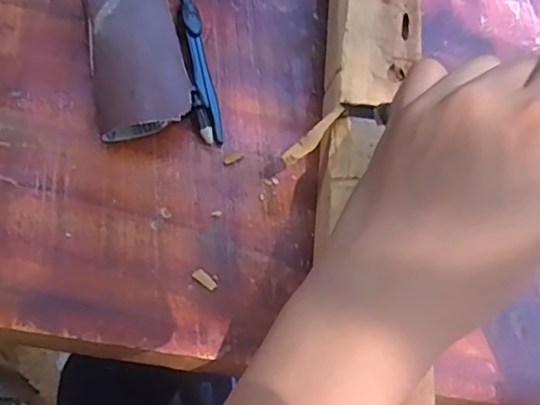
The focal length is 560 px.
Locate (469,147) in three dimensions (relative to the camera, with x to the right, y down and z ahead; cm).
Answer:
(6.9, -1.8, 19.8)

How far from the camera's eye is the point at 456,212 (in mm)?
194

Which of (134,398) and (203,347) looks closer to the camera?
(203,347)

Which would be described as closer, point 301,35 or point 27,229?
point 27,229

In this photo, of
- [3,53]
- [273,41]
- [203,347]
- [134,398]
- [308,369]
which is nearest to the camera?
[308,369]

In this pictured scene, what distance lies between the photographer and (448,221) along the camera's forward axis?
194 millimetres

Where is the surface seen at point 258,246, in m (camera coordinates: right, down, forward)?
(-0.006, 0.022, 0.280)

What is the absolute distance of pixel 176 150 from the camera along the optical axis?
0.978 ft

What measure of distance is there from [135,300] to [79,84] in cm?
12.9

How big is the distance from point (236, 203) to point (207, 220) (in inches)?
0.72

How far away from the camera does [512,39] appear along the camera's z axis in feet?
1.27

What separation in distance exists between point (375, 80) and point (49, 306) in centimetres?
19.9

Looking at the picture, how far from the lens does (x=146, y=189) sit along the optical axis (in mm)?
283

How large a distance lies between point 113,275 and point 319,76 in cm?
17.3

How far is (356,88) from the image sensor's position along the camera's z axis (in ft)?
0.97

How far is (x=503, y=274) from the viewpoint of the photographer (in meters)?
0.19

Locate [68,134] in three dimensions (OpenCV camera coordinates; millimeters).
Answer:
(-106, -35, 291)

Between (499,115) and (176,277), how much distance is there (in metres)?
0.15

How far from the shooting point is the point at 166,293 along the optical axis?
0.26 meters

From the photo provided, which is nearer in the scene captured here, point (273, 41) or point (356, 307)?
point (356, 307)

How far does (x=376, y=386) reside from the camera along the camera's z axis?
185 mm

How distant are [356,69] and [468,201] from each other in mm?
130

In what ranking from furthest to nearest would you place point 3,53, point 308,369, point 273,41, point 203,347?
1. point 273,41
2. point 3,53
3. point 203,347
4. point 308,369
